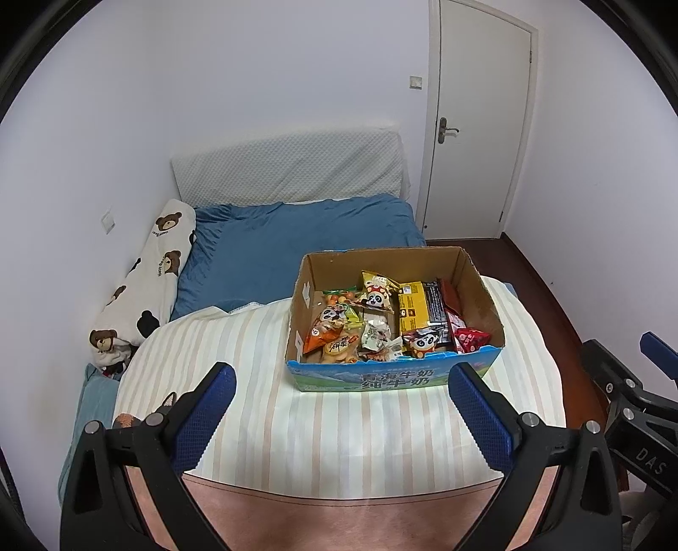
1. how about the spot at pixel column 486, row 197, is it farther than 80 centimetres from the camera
Yep
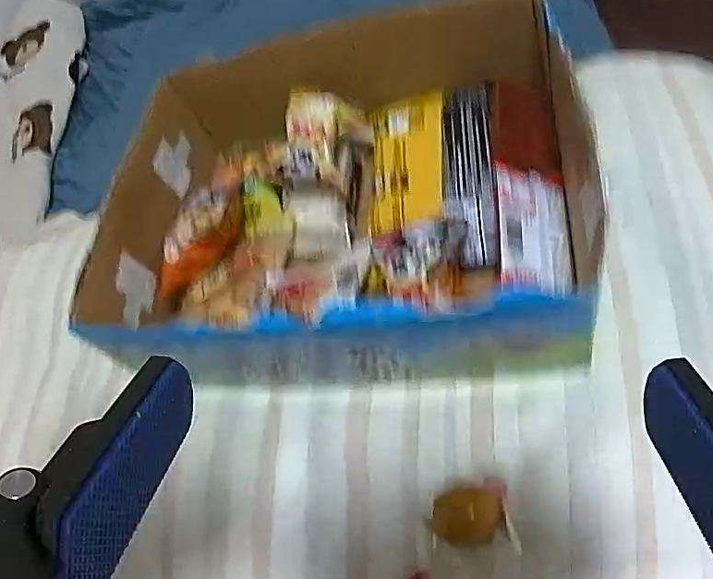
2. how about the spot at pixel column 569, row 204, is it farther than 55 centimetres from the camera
Nope
